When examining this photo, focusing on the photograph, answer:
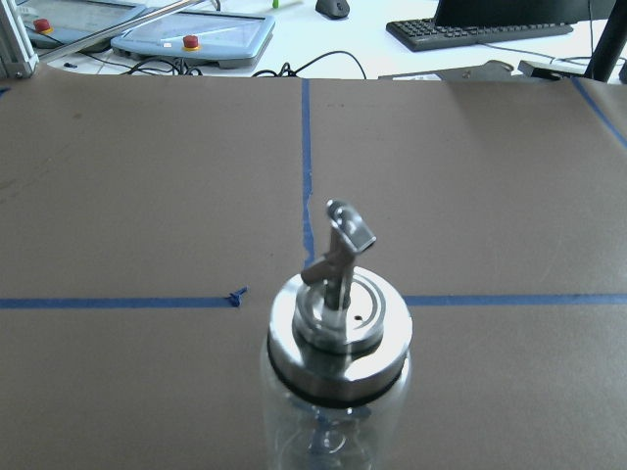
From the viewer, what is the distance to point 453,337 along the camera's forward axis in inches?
13.86

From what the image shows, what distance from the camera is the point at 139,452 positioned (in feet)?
0.922

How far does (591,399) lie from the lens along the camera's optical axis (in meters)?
0.320

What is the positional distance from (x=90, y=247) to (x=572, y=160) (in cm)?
53.3

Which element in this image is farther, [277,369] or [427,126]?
[427,126]

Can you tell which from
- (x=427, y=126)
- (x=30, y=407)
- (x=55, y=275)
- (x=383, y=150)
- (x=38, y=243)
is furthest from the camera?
(x=427, y=126)

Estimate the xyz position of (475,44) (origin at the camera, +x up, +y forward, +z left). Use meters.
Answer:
(0.432, 1.034, -0.368)

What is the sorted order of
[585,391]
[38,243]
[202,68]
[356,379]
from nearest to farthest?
[356,379] < [585,391] < [38,243] < [202,68]

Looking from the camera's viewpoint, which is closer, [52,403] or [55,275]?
[52,403]

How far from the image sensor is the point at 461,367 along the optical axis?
33.4cm

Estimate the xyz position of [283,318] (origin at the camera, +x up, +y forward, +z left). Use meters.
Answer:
(-0.030, 0.159, 0.011)

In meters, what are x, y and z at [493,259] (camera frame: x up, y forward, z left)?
(-0.024, 0.414, -0.163)

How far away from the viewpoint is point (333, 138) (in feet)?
1.803

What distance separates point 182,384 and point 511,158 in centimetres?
43.7

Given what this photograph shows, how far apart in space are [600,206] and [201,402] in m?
0.439

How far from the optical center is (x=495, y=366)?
0.335m

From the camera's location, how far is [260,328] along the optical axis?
35.1 centimetres

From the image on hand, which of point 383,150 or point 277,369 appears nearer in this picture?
point 277,369

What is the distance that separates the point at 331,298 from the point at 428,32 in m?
1.027

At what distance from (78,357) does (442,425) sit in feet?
0.850

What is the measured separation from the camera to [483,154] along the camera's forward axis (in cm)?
53.8

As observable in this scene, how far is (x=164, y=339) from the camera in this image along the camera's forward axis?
340mm

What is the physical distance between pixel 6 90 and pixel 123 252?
1.210 feet
